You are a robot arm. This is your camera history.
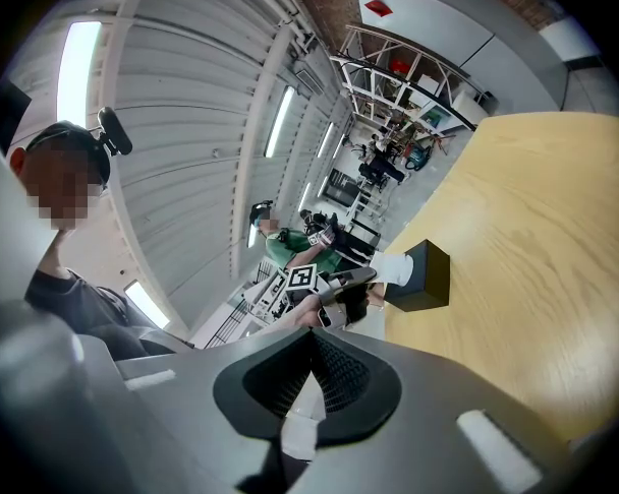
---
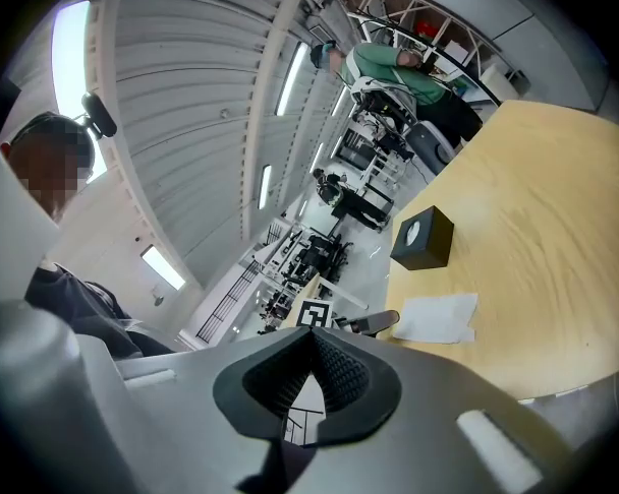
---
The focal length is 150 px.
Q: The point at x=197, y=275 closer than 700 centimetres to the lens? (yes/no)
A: Yes.
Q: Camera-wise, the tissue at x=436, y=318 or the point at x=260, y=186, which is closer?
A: The tissue at x=436, y=318.
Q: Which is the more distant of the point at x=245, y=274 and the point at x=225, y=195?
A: The point at x=245, y=274.
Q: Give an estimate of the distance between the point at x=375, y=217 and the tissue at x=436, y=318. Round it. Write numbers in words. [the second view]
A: Two hundred seventy-nine centimetres.
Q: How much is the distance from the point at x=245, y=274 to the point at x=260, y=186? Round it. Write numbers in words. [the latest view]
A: Two hundred forty-eight centimetres.
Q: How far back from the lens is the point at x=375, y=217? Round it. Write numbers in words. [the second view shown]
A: Two hundred seventy-two centimetres.
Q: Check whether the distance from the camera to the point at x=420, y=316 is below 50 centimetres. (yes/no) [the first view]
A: Yes.
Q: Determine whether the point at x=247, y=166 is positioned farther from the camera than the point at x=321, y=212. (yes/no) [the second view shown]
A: No.
